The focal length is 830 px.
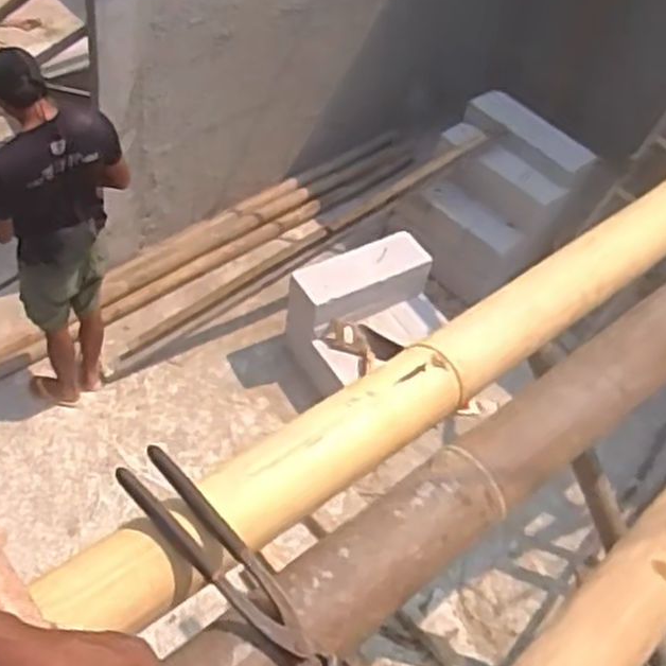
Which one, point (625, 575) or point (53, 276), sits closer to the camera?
point (625, 575)

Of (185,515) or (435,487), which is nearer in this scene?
(185,515)

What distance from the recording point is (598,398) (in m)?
0.906

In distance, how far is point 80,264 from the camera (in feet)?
8.322

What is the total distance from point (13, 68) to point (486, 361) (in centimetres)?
187.2

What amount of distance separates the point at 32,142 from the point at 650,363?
73.80 inches

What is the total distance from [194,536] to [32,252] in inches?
80.36

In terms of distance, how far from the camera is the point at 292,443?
784 millimetres

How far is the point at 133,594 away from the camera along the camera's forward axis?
0.684 m

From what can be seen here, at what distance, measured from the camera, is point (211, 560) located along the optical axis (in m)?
0.696

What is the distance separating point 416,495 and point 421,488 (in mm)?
10

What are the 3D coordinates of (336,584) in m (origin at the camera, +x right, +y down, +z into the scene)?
(-0.001, 0.204, 0.727)

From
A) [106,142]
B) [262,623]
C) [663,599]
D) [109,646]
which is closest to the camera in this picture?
[109,646]

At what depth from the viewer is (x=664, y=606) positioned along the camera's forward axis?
0.789 m

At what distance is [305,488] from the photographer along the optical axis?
31.36 inches

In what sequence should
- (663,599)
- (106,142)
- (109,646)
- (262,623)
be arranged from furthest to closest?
1. (106,142)
2. (663,599)
3. (262,623)
4. (109,646)

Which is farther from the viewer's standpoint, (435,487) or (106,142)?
(106,142)

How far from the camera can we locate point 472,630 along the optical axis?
2.802m

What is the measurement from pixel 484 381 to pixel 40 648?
1.883 ft

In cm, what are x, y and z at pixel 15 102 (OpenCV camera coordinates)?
(-91.1, -65.7, 221.4)

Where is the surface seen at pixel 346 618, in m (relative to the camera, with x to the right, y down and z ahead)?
(0.006, 0.229, 0.721)

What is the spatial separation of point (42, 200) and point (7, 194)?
10.3 centimetres

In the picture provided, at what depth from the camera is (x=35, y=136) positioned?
2287 millimetres
